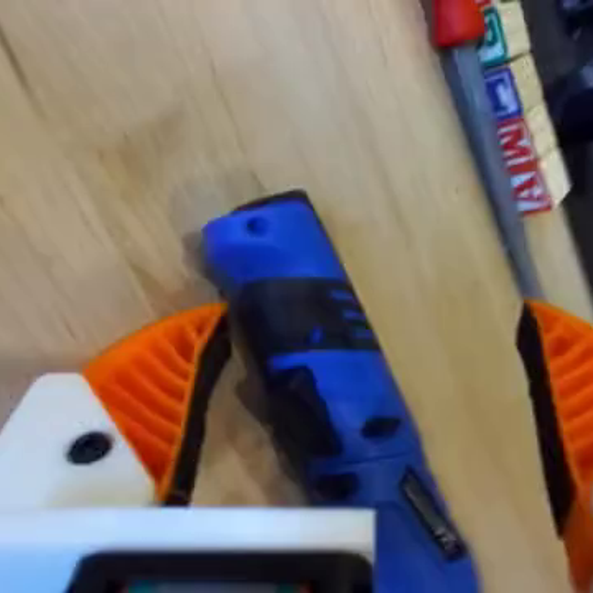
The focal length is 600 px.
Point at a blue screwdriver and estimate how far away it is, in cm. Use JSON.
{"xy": [303, 363], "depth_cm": 19.7}
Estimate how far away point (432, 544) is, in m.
0.22
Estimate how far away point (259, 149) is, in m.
0.23
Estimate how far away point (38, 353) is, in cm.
16.8
